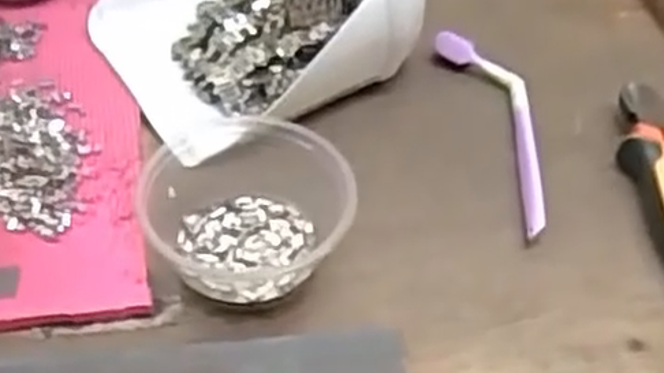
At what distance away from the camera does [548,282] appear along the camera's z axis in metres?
0.508

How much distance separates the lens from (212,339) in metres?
0.472

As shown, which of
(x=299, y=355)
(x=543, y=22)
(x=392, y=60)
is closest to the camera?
(x=299, y=355)

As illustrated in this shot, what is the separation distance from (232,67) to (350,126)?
81mm

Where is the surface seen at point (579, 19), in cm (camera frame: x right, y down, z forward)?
(16.6, -11.2, 66.4)

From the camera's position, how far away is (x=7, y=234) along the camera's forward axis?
49.9 centimetres

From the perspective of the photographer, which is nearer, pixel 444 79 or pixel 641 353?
pixel 641 353

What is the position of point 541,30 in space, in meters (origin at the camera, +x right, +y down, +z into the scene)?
(0.139, -0.104, 0.656)

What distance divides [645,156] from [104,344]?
31.2cm

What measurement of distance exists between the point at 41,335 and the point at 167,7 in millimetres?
250

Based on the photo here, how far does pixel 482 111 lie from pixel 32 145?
0.889 feet

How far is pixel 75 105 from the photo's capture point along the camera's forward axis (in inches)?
22.34

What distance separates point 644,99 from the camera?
584mm

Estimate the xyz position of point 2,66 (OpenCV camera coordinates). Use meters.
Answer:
(-0.208, -0.076, 0.590)

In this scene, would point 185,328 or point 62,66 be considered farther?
point 62,66

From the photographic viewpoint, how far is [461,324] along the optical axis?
1.601 ft

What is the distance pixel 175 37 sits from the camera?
2.013 ft

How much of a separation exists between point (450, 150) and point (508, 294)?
112mm

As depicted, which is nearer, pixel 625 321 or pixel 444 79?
pixel 625 321

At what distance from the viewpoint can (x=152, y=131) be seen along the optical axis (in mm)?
574

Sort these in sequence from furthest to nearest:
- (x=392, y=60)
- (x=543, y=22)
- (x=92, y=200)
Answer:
(x=543, y=22), (x=392, y=60), (x=92, y=200)

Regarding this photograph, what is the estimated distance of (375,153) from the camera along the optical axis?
581mm

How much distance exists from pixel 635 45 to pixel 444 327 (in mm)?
264
